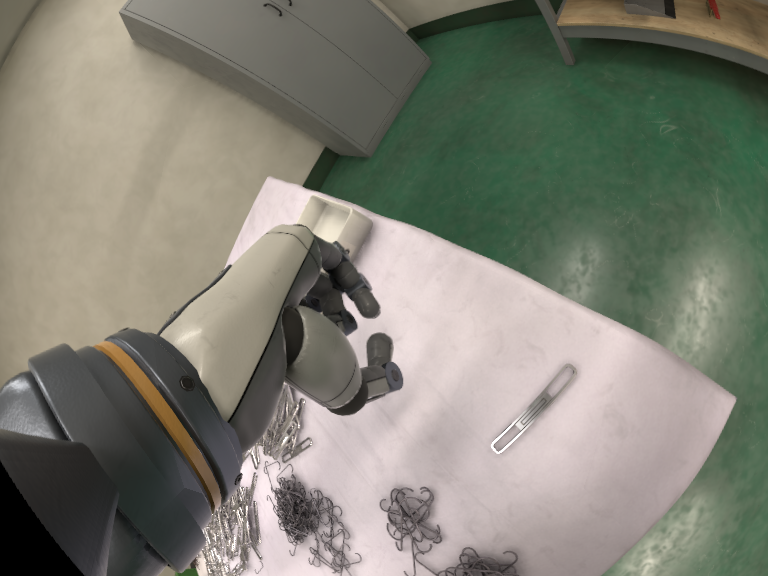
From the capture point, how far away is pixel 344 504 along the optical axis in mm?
235

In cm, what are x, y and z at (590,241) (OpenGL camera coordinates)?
(64.7, 14.6, -76.3)

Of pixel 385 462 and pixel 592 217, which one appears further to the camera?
pixel 592 217

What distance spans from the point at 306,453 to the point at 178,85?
82.31 inches

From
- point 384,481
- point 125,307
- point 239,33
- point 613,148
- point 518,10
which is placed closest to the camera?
point 384,481

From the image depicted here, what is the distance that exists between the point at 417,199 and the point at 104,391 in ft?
4.610

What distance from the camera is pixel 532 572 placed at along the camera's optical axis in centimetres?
11.2

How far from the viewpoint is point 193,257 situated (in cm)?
176.3

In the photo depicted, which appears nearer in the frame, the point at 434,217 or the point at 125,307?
the point at 434,217

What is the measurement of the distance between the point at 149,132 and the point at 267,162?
34.12 inches

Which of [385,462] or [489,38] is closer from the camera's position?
[385,462]

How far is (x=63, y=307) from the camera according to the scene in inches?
47.55

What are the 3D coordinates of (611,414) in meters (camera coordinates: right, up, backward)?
(0.132, -0.074, -0.125)

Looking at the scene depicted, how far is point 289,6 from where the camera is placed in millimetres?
1026

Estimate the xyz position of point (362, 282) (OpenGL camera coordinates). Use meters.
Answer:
(-0.014, 0.003, -0.186)

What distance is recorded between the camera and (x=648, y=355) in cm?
12.0

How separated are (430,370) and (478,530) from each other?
0.131 m

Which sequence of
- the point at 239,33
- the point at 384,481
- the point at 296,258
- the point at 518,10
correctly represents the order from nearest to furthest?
1. the point at 296,258
2. the point at 384,481
3. the point at 239,33
4. the point at 518,10

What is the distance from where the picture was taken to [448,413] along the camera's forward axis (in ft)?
0.658

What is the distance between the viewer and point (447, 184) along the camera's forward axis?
1.250m

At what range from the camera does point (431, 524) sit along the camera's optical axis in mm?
174

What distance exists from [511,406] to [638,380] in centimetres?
8.5

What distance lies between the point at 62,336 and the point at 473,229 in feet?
9.246
